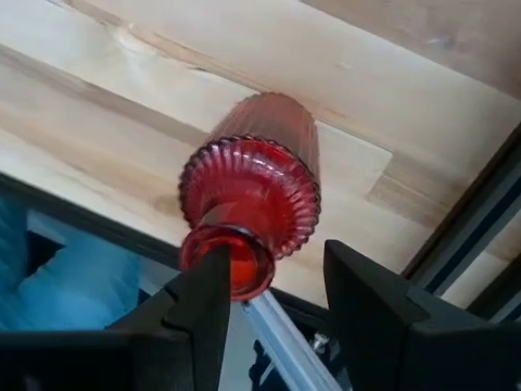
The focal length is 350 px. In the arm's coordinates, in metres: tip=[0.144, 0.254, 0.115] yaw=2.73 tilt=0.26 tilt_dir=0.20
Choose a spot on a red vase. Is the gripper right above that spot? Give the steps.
Red vase: pixel (251, 174)
Where the gripper would land: (283, 231)
Gap right in the image: about -0.016 m
Gap up in the image: about 0.011 m
Image right, in the arm's axes = (cos(yaw), sin(yaw)) = (cos(2.73), sin(2.73)) = (-0.916, 0.400)
Image up, in the arm's axes = (-sin(yaw), cos(yaw)) = (-0.400, -0.916)
Move = gap right * image right + gap up * image up = -0.016 * (-0.916, 0.400) + 0.011 * (-0.400, -0.916) = (0.010, -0.016) m
Goal = tip + move = (0.144, 0.254) + (0.010, -0.016) = (0.154, 0.238) m
Length of the move = sqrt(0.010^2 + (-0.016)^2) = 0.019 m
Lined up (within 0.02 m)? 0.019 < 0.02, so yes
